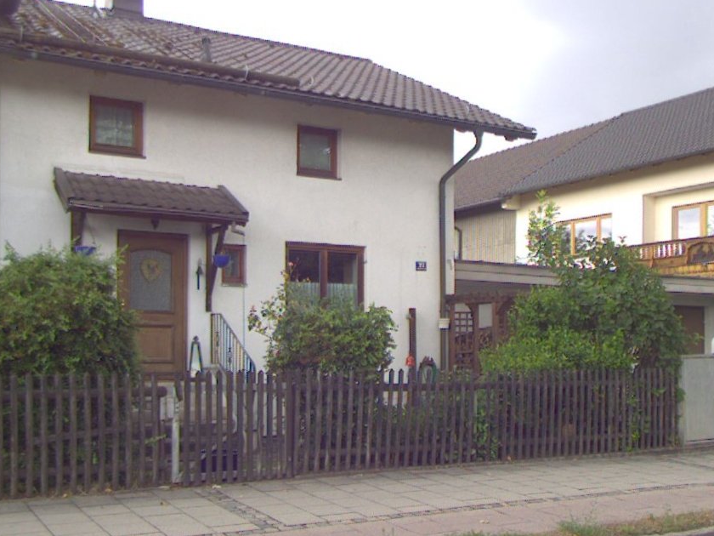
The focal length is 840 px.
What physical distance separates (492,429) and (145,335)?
17.0ft

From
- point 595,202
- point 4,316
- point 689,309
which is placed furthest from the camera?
point 595,202

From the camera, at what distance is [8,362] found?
281 inches

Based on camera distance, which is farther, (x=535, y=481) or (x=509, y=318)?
(x=509, y=318)

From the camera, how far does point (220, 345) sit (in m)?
12.4

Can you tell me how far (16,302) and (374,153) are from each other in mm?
7925

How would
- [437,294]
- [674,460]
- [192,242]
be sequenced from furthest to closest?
1. [437,294]
2. [192,242]
3. [674,460]

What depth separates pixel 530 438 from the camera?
9.69 metres

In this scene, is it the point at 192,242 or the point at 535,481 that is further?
the point at 192,242

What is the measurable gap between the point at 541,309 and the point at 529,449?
6.50 ft

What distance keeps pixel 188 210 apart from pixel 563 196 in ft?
67.5

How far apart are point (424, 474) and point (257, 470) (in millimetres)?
1697

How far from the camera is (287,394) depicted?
8.13m

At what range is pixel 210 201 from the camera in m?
11.6

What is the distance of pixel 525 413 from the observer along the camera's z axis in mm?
9723

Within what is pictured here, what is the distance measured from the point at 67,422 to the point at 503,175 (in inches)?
1092

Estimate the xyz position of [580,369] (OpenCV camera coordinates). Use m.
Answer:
(2.72, 1.19, 10.19)

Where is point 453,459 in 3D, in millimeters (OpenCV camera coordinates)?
(1048, 2009, 9036)

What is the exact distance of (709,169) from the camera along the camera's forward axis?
2470 centimetres

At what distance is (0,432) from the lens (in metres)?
7.07

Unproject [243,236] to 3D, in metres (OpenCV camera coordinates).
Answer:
(-1.73, -0.44, 12.75)

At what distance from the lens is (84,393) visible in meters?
7.53

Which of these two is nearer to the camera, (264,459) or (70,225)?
(264,459)
